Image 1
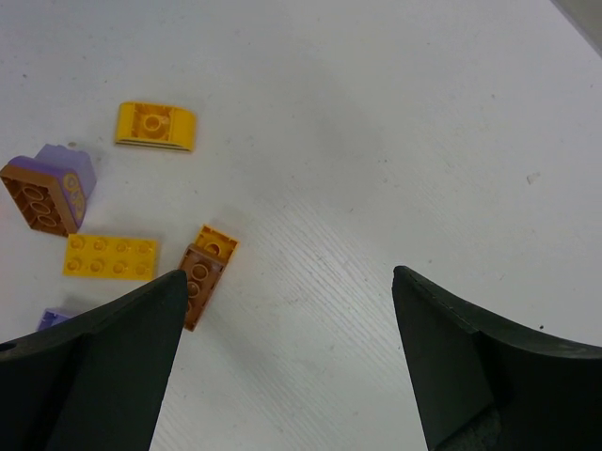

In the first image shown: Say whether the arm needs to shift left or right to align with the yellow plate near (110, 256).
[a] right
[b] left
b
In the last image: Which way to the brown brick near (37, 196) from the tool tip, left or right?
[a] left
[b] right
a
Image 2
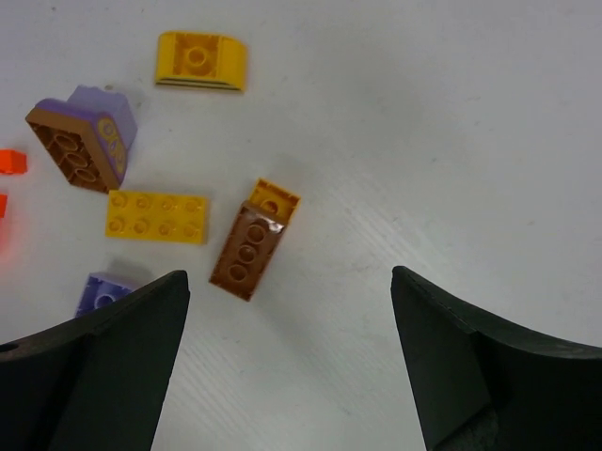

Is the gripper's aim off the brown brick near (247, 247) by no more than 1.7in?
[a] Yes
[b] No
b
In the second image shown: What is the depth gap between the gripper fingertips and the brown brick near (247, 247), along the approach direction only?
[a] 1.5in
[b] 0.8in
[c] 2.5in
c
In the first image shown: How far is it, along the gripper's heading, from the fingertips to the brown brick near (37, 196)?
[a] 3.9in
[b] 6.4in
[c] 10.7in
a
